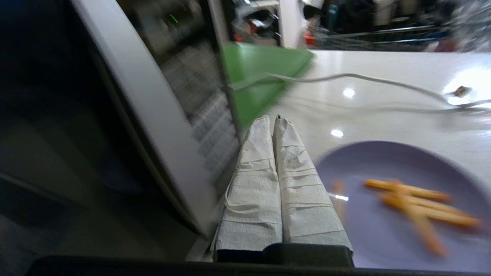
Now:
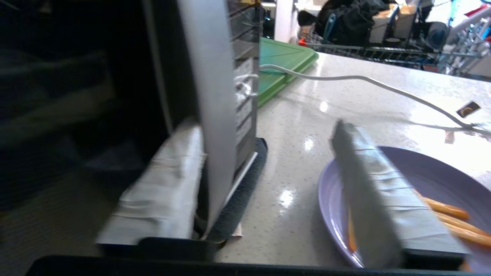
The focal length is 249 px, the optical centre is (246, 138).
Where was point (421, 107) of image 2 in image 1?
[417, 93]
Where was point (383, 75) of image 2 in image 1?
[382, 64]
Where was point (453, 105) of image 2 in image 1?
[453, 86]
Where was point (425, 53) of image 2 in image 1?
[437, 27]
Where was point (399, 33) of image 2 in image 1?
[408, 10]
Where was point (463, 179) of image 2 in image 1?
[445, 163]
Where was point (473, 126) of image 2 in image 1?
[467, 106]
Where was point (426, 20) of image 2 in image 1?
out of view
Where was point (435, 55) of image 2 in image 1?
[448, 27]
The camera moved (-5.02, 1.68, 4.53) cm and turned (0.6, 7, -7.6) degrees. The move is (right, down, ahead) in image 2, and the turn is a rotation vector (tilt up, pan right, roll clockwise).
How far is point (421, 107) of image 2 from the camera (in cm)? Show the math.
Same point in image 1: (417, 93)
Lens distortion: small
Corrected for the turn = (417, 93) rotated by (-0.6, -7, 7.6) degrees = (379, 118)
Disparity in x = 379 - 421 = -42 px
Pixels from centre = 379 - 246 = 133 px
Depth = (focal length * move right - pixels from centre * move ahead) / disparity = (249 * (-5.02) - 133 * 4.53) / (-42) = (-1249.98 - 602.49) / (-42) = -1852.47 / (-42) = 44.1 cm
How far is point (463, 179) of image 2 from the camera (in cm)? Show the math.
Same point in image 1: (445, 163)
Lens distortion: small
Corrected for the turn = (445, 163) rotated by (-0.6, -7, 7.6) degrees = (395, 186)
Disparity in x = 395 - 463 = -68 px
Pixels from centre = 395 - 246 = 149 px
Depth = (focal length * move right - pixels from centre * move ahead) / disparity = (249 * (-5.02) - 149 * 4.53) / (-68) = (-1249.98 - 674.97) / (-68) = -1924.95 / (-68) = 28.3 cm
